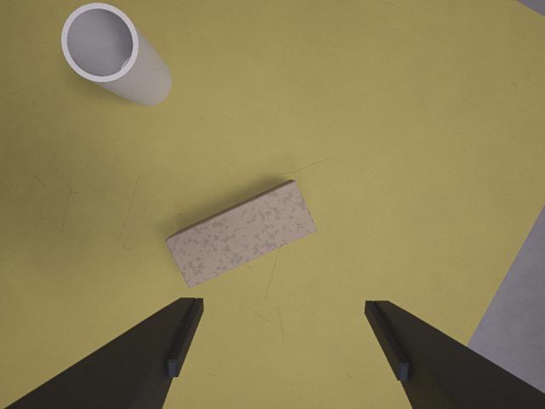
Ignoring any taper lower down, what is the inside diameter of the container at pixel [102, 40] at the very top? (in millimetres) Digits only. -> 38
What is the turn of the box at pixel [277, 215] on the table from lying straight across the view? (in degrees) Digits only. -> 24
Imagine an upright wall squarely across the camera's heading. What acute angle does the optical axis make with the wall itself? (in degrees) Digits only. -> 6
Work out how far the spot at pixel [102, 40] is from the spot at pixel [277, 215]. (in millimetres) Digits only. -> 167
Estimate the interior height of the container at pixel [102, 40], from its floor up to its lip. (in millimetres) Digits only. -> 69
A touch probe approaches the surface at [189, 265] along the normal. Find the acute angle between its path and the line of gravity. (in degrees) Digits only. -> 0
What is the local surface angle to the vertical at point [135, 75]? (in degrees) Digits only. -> 0
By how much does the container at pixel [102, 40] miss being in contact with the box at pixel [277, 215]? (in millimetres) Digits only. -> 100
